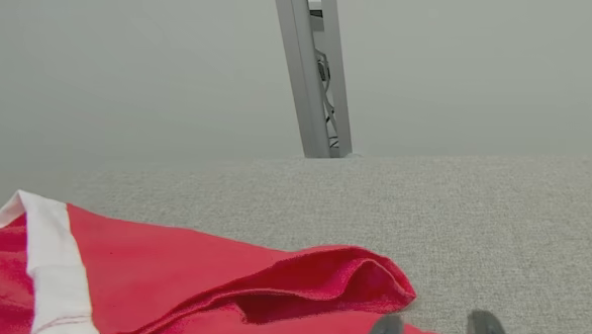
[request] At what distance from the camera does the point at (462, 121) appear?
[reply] About 24.5 inches.
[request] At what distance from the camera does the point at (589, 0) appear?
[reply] About 20.5 inches.
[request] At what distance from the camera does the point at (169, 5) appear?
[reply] About 24.9 inches.
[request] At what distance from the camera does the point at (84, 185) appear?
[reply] About 15.8 inches.
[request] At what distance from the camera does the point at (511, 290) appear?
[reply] About 8.8 inches.
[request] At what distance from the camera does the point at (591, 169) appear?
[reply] About 13.6 inches.
